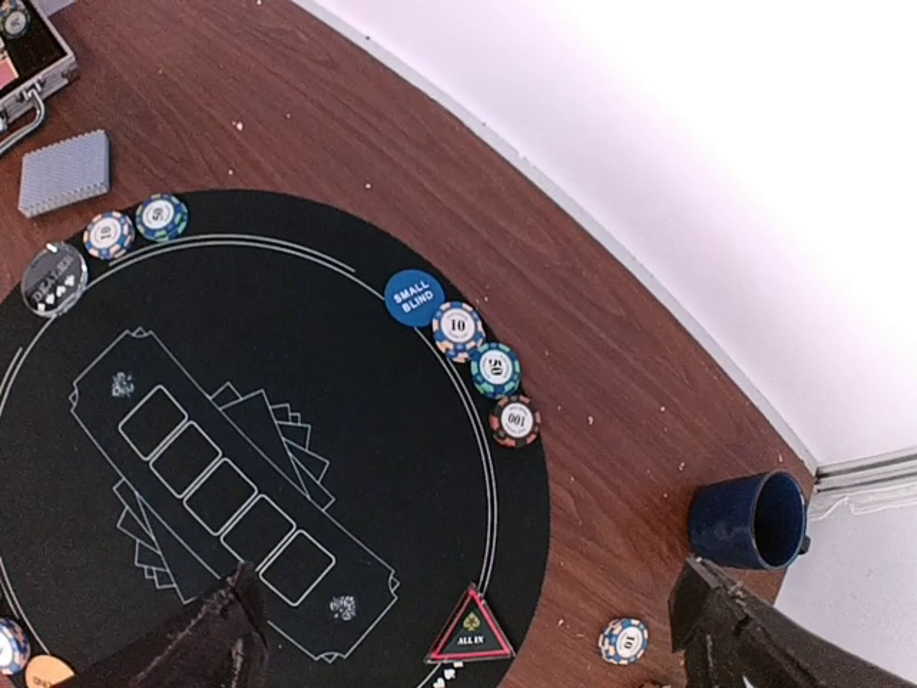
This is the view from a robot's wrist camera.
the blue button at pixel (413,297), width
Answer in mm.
44 mm

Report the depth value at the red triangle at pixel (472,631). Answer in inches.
12.2 in

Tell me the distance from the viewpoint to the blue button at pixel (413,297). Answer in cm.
38.0 cm

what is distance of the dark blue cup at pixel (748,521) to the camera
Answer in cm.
33.0 cm

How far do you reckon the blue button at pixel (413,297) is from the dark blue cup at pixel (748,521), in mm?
329 mm

